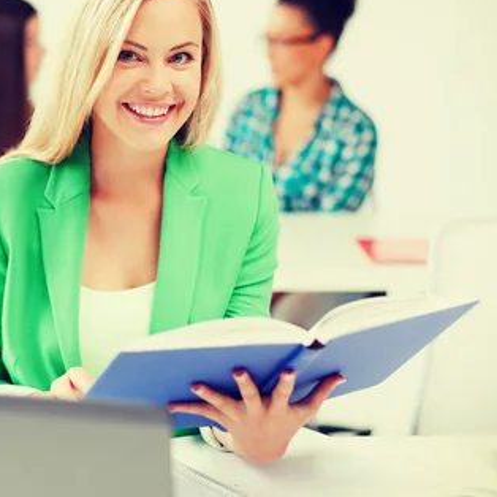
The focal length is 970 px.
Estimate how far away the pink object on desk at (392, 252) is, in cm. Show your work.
Edge pixels: (357, 245), (428, 247)
Physical span ≈ 16.6 cm
Apparent span = √((428 − 357)² + (247 − 245)²) = 71 px
Distance from the camera = focal length × physical span ÷ apparent span = 970 × 16.6 ÷ 71 = 226.8 cm
